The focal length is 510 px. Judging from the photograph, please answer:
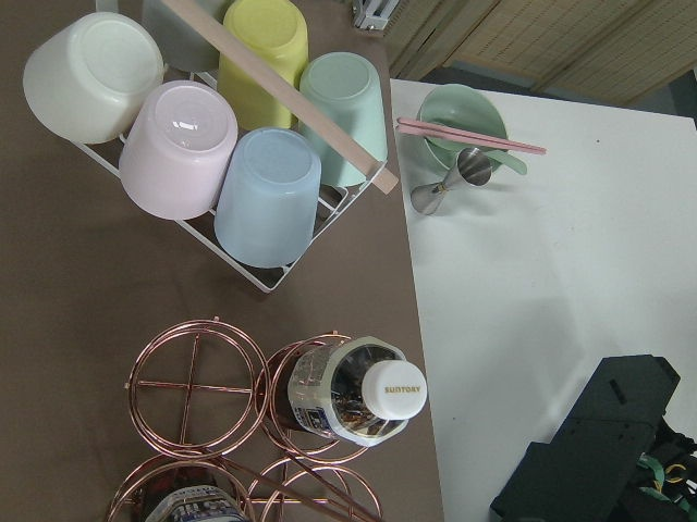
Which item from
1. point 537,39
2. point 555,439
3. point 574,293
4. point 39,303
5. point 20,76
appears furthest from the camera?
point 537,39

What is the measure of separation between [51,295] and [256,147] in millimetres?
220

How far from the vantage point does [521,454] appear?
635 mm

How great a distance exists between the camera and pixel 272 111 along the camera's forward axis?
0.387 m

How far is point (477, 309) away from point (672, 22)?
4.418 ft

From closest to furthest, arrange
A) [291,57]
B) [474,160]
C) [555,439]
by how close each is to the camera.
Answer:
1. [291,57]
2. [474,160]
3. [555,439]

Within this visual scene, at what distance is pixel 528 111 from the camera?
2.548 feet

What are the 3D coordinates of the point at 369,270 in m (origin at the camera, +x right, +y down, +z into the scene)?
(0.021, 0.006, 0.506)

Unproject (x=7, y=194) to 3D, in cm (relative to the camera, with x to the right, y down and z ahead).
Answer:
(-27.7, -5.7, 40.8)

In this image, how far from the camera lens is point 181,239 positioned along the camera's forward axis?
44.8 centimetres

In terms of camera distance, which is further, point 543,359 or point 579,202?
point 579,202

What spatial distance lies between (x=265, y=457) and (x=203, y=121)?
0.921 ft

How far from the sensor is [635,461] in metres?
0.506

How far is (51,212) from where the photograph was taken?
0.417 m

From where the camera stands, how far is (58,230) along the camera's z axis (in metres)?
0.415

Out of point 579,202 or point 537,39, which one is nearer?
point 579,202

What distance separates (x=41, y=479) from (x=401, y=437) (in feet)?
0.968

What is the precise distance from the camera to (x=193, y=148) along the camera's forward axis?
0.305 metres

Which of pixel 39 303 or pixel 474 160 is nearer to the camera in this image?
pixel 39 303

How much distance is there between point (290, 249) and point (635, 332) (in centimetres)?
61.4

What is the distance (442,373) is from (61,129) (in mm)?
474

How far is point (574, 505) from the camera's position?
516 millimetres

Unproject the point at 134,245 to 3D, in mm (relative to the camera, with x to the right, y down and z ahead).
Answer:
(-184, -16, 434)
